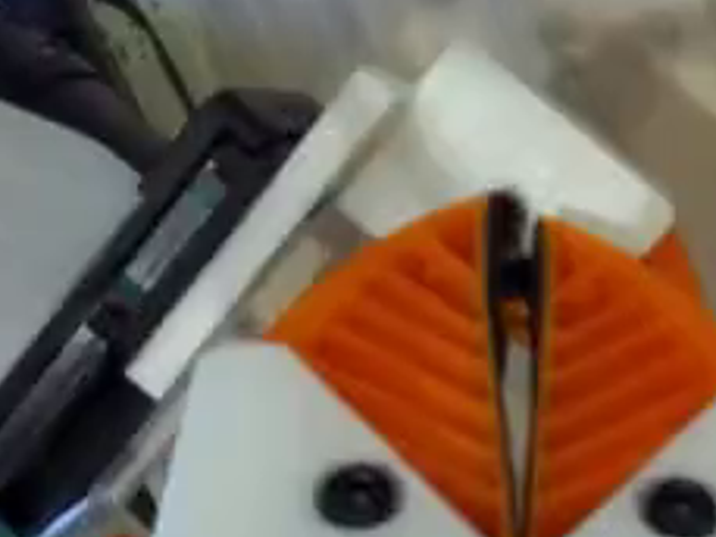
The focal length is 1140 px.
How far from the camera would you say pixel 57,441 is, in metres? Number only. 0.228
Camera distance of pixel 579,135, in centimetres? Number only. 20.2
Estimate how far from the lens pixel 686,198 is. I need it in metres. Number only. 0.364
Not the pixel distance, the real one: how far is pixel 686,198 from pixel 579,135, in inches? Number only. 6.9
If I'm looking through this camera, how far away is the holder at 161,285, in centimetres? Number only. 21.2
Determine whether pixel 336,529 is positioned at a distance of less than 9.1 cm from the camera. No.
